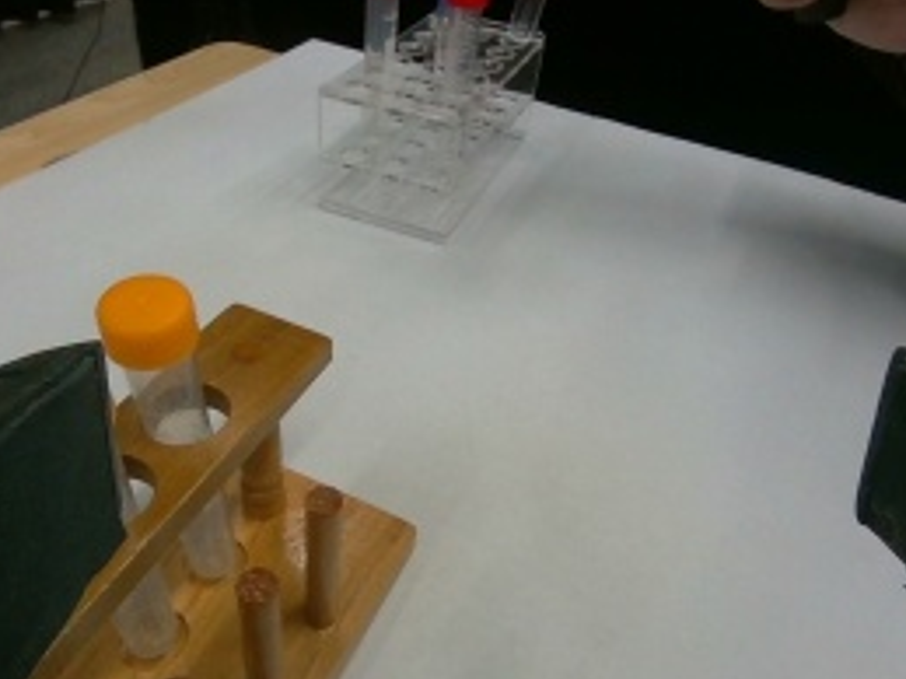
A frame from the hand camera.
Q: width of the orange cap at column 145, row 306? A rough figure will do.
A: 2cm
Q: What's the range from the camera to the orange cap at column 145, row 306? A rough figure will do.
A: 17cm
